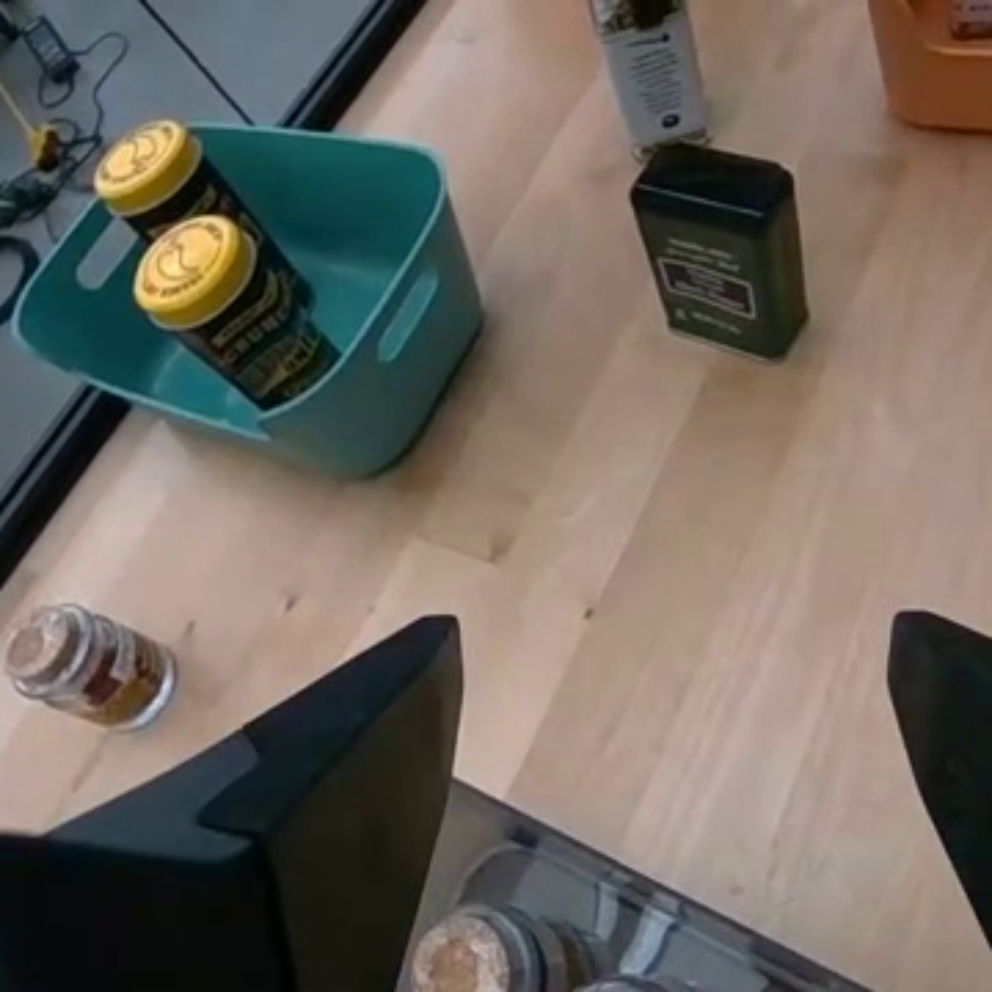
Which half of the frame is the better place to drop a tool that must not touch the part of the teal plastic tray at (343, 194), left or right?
right
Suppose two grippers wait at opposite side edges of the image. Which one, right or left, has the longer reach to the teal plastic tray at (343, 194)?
right
